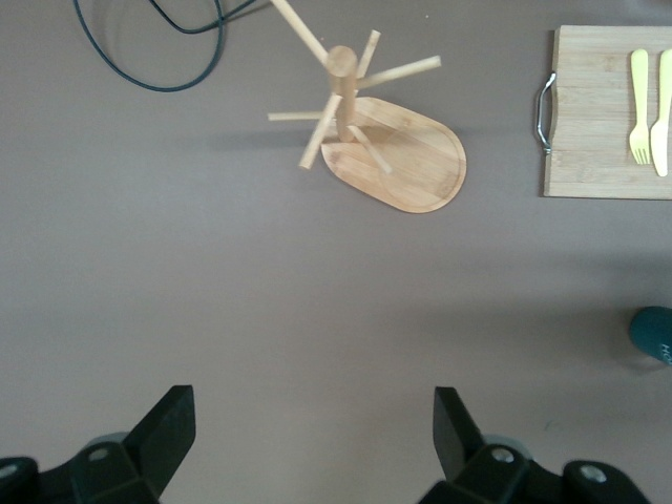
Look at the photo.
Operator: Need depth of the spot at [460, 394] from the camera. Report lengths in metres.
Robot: It's 0.639 metres away.
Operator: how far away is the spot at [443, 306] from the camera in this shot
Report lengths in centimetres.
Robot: Roughly 62.6 centimetres from the viewpoint.
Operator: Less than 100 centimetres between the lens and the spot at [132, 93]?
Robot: yes
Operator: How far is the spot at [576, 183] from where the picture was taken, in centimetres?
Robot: I'd estimate 58.9 centimetres.
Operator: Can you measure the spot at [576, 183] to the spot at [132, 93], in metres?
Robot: My estimate is 0.673 metres.
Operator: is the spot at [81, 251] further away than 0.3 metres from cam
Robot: yes
